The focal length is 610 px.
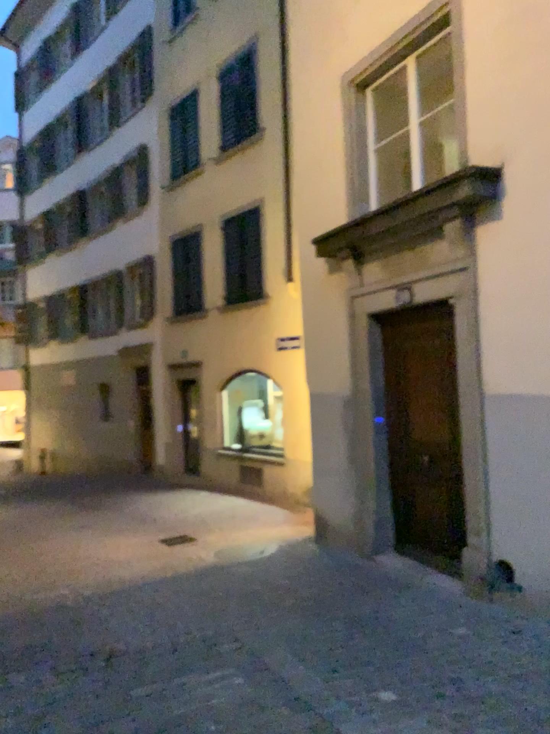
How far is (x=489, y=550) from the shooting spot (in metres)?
4.50

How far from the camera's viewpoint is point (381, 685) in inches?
126

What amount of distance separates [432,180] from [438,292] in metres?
0.89

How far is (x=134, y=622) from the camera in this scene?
4.43 metres

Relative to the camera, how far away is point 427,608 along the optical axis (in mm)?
4320

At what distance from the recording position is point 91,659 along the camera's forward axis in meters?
3.81

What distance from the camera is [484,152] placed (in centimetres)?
449

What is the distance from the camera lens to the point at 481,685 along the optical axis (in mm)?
3150

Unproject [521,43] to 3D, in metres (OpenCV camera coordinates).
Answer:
(1.66, -2.12, 4.13)

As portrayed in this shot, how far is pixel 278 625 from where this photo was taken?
13.8 feet

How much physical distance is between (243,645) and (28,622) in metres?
1.77

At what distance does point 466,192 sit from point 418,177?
702 mm

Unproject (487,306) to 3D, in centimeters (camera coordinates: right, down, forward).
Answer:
(154, -38, 445)

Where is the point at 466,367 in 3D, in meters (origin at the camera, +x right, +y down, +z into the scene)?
(1.47, 0.06, 4.69)

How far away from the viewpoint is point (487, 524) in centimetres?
454

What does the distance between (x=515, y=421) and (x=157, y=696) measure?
112 inches
